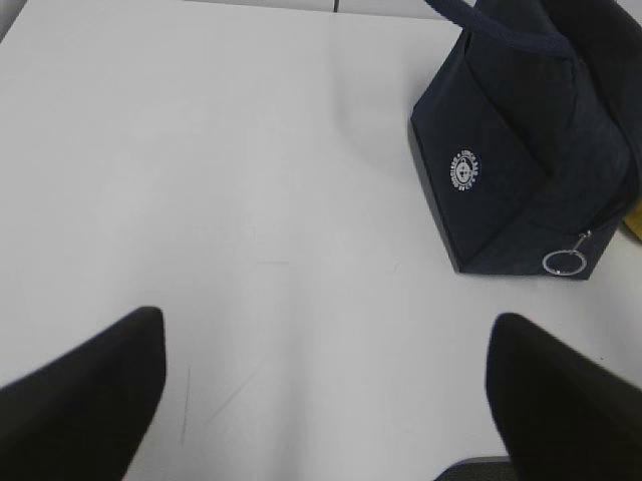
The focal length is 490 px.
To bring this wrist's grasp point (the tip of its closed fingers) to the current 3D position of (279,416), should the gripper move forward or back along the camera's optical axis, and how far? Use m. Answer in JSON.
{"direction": "forward", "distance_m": 0.218}

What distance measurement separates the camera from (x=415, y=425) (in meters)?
0.342

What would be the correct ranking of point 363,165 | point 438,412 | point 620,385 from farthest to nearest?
point 363,165
point 438,412
point 620,385

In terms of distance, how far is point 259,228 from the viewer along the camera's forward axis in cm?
43.0

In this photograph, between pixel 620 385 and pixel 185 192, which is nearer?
pixel 620 385

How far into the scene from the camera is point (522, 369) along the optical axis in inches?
4.04

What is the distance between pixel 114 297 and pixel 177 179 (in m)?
0.122

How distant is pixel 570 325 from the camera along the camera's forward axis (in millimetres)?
396

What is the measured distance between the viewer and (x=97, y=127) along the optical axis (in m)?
0.471

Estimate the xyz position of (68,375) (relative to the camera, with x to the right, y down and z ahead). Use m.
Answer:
(-0.042, 0.025, 0.082)

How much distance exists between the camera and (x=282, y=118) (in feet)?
1.691

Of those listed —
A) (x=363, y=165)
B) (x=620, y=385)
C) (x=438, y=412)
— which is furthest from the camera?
(x=363, y=165)

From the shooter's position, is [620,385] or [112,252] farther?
[112,252]

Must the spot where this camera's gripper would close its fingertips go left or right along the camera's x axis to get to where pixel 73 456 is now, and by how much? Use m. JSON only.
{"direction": "left", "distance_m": 0.041}

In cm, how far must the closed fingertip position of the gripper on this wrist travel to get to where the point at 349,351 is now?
26.0

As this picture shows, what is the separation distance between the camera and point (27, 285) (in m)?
0.371

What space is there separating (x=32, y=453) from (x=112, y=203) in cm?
38.6

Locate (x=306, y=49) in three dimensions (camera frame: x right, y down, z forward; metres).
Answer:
(-0.017, -0.209, 0.593)

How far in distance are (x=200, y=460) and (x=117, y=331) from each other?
10.04 inches

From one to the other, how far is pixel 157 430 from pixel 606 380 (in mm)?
304

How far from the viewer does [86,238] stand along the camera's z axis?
1.313 ft

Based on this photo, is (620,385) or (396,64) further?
(396,64)

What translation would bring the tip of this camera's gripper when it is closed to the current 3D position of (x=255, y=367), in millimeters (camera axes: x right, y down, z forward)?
(-50, 72, 238)

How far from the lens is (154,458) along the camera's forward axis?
0.316 m

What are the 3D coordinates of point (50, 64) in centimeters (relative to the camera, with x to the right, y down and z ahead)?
(-28.4, -16.8, 52.4)

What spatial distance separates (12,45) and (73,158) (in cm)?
20.2

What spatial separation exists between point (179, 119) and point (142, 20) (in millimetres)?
184
